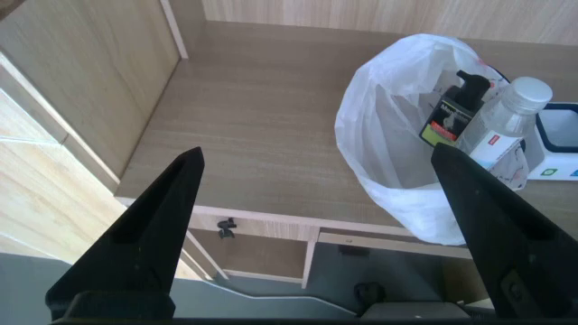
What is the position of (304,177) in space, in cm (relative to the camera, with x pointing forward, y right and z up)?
(44.8, 2.3, -1.4)

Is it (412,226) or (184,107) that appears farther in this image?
(184,107)

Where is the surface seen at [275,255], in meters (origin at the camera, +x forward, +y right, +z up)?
(0.966, -0.045, -0.285)

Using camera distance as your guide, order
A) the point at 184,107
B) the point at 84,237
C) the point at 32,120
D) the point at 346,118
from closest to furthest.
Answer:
1. the point at 32,120
2. the point at 346,118
3. the point at 184,107
4. the point at 84,237

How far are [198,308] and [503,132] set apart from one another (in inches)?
39.62

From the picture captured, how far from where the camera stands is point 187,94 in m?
0.538

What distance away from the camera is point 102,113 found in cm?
39.1

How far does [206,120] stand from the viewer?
0.505 m

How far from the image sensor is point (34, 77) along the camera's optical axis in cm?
29.1

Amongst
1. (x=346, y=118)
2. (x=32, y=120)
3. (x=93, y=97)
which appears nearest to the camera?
(x=32, y=120)

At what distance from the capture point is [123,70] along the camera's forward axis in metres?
0.425

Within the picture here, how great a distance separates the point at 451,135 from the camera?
1.453 ft

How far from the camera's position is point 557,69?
0.595 m

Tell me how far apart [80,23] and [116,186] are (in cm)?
22.2

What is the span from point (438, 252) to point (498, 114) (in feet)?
1.000

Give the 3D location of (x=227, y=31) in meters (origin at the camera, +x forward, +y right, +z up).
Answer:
(0.646, -0.137, 0.300)

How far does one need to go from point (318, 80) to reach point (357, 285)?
0.753 metres

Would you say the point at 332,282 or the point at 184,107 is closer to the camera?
the point at 184,107

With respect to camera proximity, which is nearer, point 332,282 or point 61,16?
point 61,16

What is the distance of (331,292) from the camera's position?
3.341 ft

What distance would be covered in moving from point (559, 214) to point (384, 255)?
2.330 ft

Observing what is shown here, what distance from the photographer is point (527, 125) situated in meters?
0.312

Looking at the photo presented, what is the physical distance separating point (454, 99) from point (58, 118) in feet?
1.632
